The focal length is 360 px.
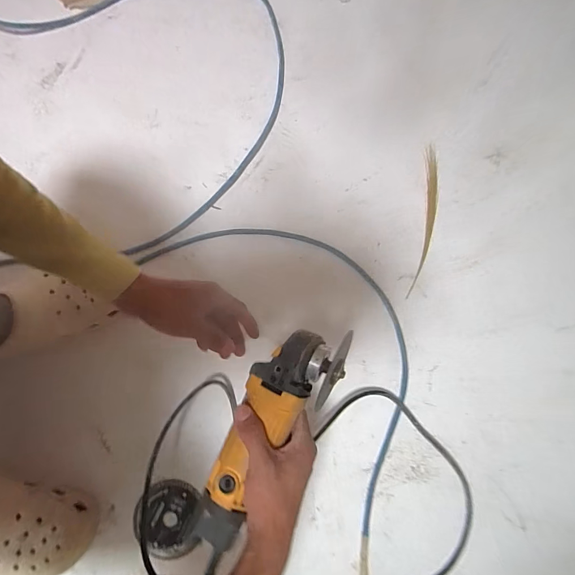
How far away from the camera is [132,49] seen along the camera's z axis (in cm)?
62.0

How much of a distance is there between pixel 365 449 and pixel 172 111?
614 mm

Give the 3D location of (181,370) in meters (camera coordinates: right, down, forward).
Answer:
(-0.155, 0.122, 0.524)

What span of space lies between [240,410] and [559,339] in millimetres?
492

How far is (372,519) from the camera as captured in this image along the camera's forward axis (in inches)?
19.65

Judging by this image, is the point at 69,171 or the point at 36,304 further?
the point at 69,171

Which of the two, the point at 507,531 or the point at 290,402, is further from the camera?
the point at 507,531

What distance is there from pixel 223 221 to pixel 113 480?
404 millimetres

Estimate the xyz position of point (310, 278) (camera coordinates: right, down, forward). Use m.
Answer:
(0.036, -0.015, 0.556)

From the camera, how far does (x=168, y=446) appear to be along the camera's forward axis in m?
0.51

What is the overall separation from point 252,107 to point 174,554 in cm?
67.7

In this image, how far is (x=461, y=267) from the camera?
55.9cm

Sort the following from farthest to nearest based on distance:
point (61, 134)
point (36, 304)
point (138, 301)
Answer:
point (61, 134) → point (36, 304) → point (138, 301)

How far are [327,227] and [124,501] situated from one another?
1.610 feet

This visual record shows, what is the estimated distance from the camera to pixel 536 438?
0.51 m

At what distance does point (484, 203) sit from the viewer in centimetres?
57.9

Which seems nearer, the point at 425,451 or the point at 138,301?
the point at 138,301

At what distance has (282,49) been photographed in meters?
0.61

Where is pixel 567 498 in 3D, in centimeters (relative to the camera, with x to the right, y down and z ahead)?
(39.3, 29.6, 50.1)

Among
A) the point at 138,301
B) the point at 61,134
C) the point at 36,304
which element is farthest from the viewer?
the point at 61,134

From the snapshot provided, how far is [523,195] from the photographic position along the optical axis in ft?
1.92

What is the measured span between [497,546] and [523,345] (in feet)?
0.92

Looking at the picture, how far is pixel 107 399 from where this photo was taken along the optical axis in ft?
1.70
